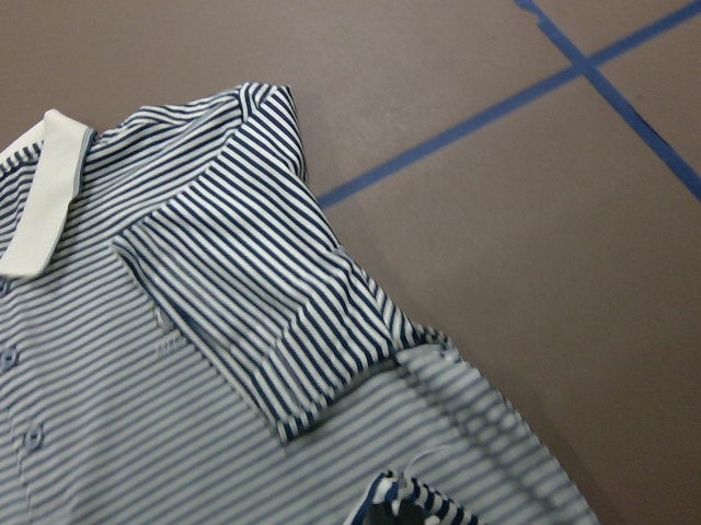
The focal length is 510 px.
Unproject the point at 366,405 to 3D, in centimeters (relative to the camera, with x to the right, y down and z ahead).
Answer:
(0.7, 7.4, 26.0)

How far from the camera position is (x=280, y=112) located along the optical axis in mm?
332

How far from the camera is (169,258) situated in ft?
1.004

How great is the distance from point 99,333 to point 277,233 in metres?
0.123

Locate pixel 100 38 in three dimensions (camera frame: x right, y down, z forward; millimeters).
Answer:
(-204, -180, 409)

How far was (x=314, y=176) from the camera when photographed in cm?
32.6

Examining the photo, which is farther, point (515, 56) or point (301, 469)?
point (515, 56)

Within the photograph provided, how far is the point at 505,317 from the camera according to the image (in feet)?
0.893

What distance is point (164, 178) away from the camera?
333 mm

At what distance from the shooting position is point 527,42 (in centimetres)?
33.9

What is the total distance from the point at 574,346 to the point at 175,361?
21.7 cm

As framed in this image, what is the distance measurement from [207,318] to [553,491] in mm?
197

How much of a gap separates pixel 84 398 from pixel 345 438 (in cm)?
15.3

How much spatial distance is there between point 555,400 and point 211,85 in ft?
1.009

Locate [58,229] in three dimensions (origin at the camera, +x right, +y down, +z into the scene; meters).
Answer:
(-0.195, -0.021, 0.336)

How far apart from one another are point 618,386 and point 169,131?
316mm

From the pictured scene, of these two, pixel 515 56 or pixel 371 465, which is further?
pixel 515 56

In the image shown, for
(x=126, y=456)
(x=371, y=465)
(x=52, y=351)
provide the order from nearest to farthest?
(x=371, y=465) < (x=126, y=456) < (x=52, y=351)

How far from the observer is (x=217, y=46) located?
384mm

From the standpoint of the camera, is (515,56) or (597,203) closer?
(597,203)

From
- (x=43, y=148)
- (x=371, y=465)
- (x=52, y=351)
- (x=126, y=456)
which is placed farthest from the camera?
(x=43, y=148)

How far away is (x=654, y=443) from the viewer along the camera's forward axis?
0.239 m

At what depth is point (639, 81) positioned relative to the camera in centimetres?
31.4
